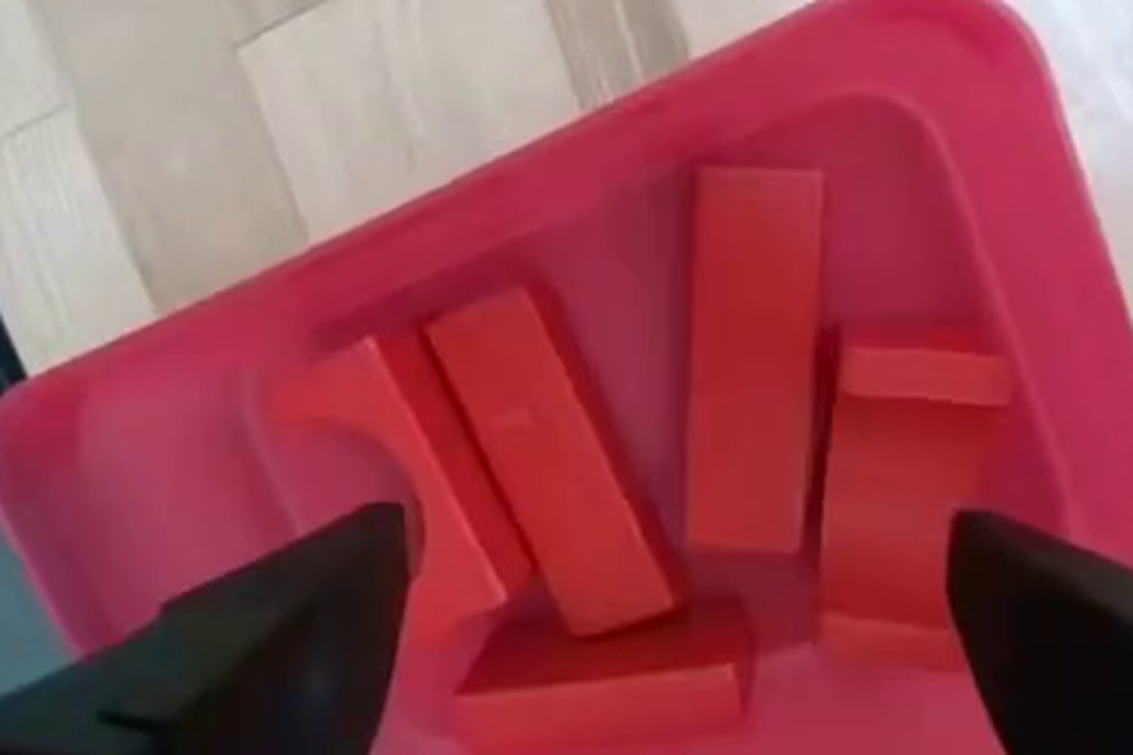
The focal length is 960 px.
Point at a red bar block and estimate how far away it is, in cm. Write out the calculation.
Location: (649, 682)
Edges: (459, 693), (749, 665)
Apparent size = sqrt((749 - 459)^2 + (693 - 665)^2) = 291 px
True size: about 5.9 cm
Depth = focal length * true size / apparent size = 960 * 5.9 / 291 = 19.5 cm
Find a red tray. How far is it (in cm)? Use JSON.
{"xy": [881, 90], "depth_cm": 18.4}
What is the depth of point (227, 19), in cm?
21.1
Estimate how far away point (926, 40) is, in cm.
17.8
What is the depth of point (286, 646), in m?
0.071
